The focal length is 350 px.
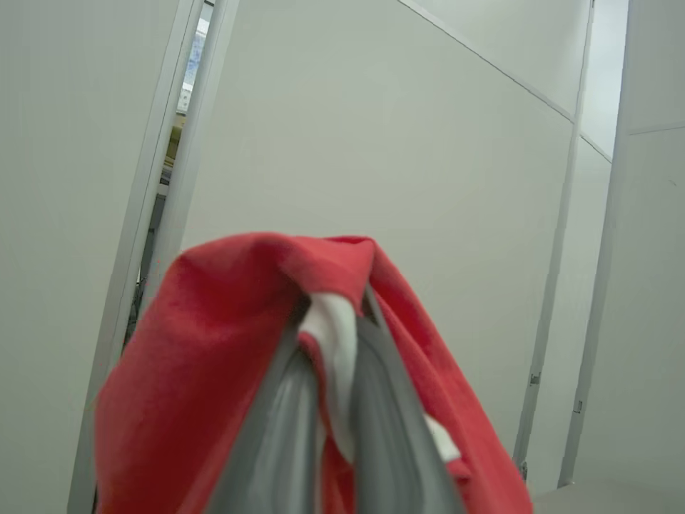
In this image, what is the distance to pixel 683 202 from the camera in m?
0.816

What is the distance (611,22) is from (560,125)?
1.494 ft

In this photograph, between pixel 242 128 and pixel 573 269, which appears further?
pixel 573 269

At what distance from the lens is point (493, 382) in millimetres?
940

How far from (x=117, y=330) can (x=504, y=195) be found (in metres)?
0.874

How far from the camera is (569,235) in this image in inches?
40.64

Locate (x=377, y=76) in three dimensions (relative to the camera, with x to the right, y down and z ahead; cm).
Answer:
(6.4, -34.2, 65.6)

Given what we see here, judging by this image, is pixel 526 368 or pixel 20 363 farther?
pixel 526 368

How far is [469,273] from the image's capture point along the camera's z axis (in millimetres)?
848

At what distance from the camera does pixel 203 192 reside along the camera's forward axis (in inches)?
20.37

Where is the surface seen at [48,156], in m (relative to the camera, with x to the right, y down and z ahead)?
(-0.364, -0.124, 0.413)

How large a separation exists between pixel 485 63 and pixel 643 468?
1046mm

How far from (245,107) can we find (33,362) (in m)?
0.451

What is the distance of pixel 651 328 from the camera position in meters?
0.841

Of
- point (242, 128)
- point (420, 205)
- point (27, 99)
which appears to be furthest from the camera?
point (420, 205)

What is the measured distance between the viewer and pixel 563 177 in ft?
3.396

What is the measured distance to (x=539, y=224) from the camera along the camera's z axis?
3.245 feet
